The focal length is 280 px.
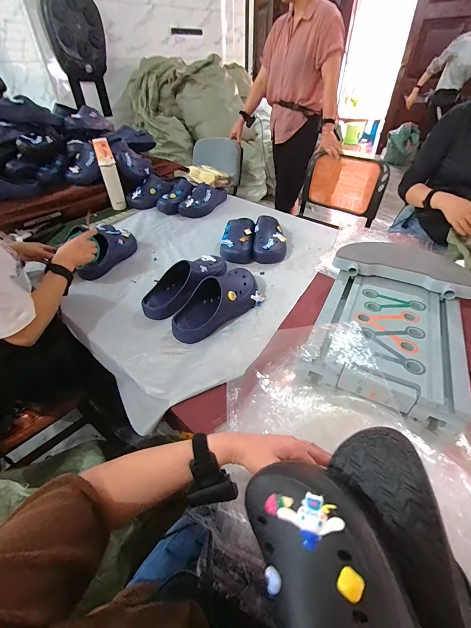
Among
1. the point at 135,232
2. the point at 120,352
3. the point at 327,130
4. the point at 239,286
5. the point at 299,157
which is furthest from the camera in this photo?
the point at 299,157

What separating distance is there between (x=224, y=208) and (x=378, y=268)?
0.805 metres

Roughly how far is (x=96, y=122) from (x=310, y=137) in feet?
4.241

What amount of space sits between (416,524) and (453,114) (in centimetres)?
135.1

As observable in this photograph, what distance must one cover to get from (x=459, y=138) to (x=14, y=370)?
1.689 meters

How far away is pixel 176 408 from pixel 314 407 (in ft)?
0.897

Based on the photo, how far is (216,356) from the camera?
0.674 metres

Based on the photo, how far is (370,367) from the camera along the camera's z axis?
55.1cm

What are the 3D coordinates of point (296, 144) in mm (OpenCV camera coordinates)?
(413, -1150, 1935)

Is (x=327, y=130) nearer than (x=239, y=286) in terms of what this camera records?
No

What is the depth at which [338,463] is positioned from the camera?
1.128 ft

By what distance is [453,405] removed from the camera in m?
0.493

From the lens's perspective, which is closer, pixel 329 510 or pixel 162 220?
pixel 329 510

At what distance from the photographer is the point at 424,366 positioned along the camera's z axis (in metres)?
0.557

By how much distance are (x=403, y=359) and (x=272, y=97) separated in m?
1.908

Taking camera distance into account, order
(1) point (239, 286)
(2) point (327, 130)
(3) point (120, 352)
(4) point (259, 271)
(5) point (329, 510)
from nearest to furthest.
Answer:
1. (5) point (329, 510)
2. (3) point (120, 352)
3. (1) point (239, 286)
4. (4) point (259, 271)
5. (2) point (327, 130)

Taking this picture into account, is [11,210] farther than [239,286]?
Yes

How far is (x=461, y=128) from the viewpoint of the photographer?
1.039 m

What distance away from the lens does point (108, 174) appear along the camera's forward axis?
1249mm

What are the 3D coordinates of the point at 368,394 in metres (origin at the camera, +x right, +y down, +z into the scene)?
(0.257, 0.157, 0.551)

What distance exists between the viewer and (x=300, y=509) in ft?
0.918

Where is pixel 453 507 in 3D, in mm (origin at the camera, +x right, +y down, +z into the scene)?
(302, 268, 396)

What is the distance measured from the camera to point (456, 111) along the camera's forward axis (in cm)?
103.1
